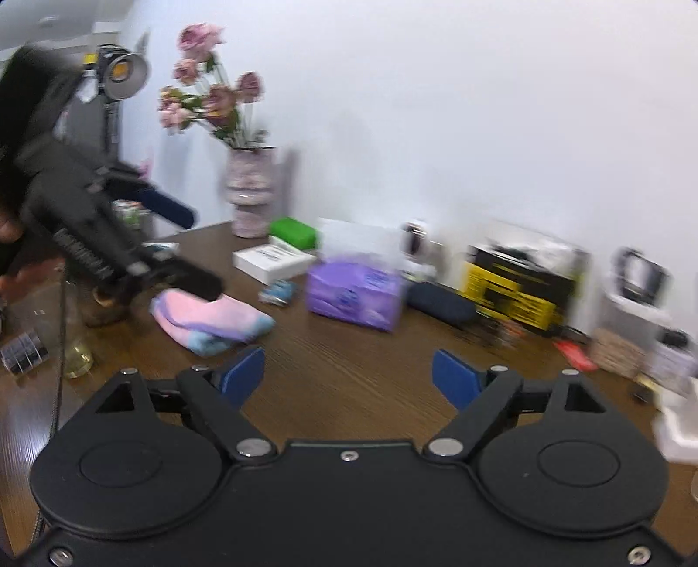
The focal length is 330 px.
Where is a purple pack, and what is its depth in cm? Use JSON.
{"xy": [352, 292], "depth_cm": 47.6}
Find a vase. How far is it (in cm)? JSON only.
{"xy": [251, 168], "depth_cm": 77.4}
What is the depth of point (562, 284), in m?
0.43
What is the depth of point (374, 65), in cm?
61.8
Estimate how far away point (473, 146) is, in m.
0.54
